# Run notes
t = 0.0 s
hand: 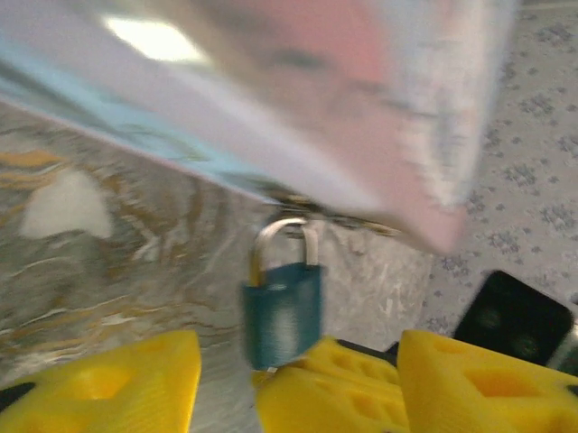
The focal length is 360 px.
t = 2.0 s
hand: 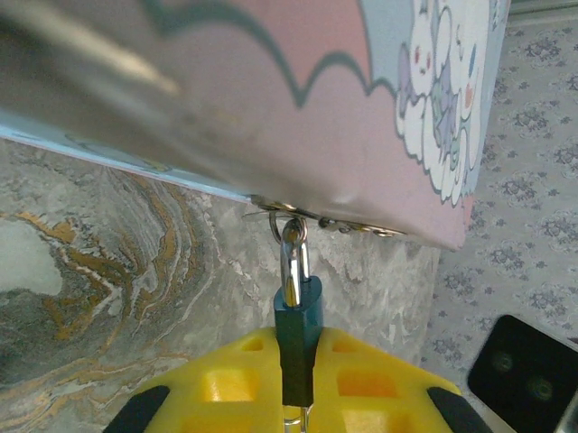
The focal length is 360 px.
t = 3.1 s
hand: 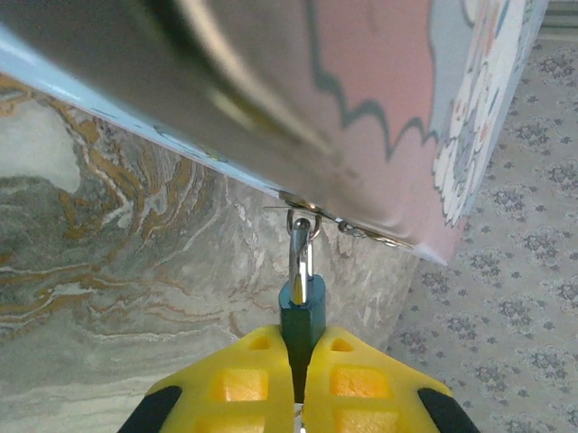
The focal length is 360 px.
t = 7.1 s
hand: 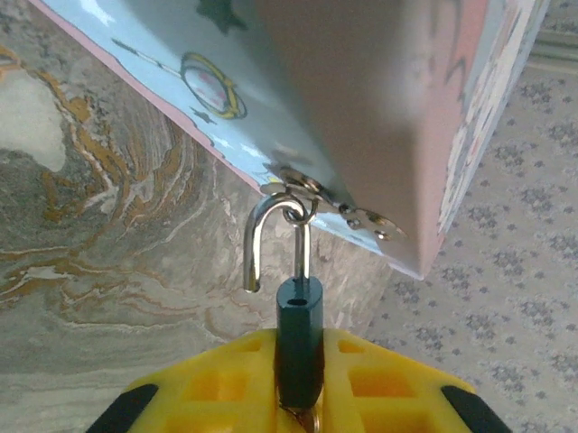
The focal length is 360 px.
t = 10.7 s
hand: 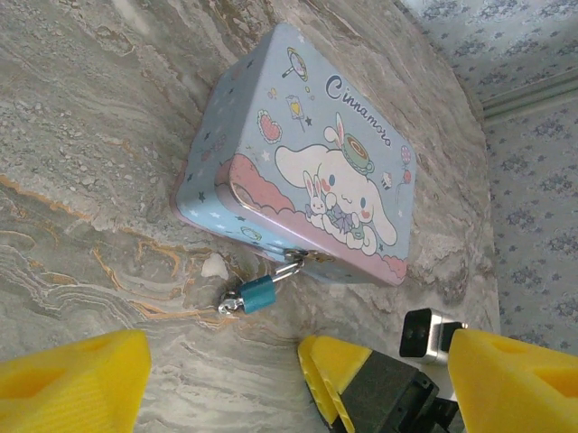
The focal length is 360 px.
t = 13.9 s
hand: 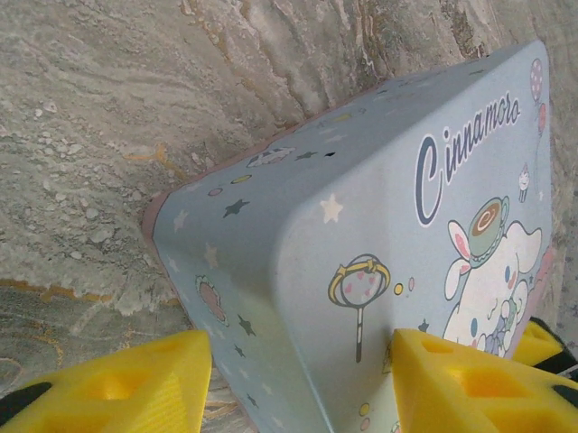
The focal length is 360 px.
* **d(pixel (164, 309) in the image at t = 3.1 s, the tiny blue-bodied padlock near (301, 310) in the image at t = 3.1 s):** 65mm.
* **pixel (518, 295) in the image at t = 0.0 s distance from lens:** 142mm.
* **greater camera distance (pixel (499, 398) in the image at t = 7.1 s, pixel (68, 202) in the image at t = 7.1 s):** Pixel (499, 398) in the image at t = 7.1 s.
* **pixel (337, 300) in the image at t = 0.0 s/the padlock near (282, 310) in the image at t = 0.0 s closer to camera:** The padlock near (282, 310) in the image at t = 0.0 s.
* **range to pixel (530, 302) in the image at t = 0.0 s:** 138mm.
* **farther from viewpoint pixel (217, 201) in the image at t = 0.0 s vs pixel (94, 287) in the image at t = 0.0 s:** Pixel (217, 201) in the image at t = 0.0 s.
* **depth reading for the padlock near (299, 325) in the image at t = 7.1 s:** 77mm.
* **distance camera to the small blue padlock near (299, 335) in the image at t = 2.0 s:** 78mm.
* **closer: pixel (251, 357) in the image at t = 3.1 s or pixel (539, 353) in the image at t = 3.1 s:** Pixel (251, 357) in the image at t = 3.1 s.
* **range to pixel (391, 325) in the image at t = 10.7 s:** 387mm.
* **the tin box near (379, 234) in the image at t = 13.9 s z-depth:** 83mm.
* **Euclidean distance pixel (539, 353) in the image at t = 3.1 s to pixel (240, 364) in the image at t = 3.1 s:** 650mm.
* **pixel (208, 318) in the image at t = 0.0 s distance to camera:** 141mm.
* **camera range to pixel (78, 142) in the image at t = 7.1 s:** 81mm.
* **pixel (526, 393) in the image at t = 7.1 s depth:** 553mm.
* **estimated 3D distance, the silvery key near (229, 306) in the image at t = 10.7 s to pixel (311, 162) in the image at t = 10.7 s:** 115mm.
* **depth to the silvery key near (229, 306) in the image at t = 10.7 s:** 249mm.
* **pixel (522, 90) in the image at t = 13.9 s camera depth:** 138mm.
